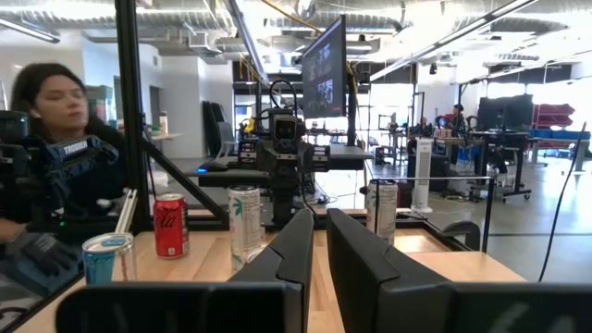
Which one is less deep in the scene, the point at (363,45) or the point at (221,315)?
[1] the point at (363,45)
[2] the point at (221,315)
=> 2
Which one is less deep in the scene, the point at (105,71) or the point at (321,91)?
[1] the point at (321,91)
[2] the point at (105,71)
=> 1
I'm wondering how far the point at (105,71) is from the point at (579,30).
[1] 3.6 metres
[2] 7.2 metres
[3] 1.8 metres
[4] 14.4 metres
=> 2
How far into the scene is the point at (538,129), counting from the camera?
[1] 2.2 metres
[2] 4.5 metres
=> 2
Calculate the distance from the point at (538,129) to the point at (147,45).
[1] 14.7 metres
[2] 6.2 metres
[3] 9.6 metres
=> 2
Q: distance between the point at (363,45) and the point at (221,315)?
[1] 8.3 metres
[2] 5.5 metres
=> 2
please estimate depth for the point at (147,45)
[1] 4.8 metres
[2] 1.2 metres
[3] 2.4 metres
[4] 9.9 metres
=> 1
